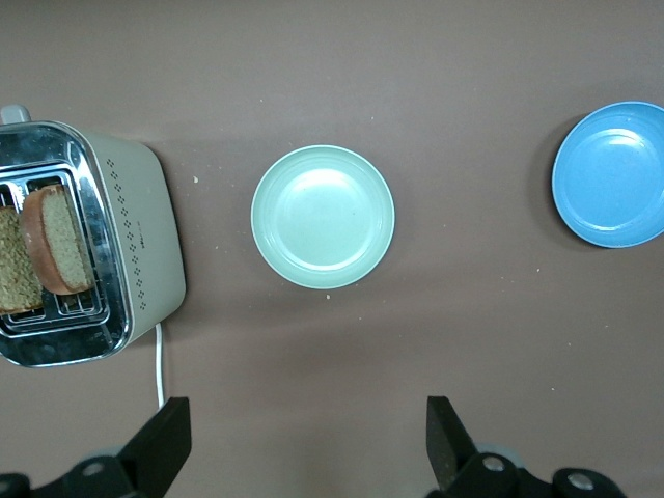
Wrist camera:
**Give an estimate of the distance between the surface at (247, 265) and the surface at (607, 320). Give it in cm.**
Approx. 54.8 cm.

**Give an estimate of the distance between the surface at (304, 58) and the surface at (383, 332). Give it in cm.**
Approx. 40.6 cm.

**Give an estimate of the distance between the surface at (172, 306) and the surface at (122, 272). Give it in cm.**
Approx. 14.0 cm.

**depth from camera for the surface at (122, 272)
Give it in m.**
Approx. 0.416 m.

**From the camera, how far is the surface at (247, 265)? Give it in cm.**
Approx. 58.9 cm.

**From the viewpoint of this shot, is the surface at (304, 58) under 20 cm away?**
No.

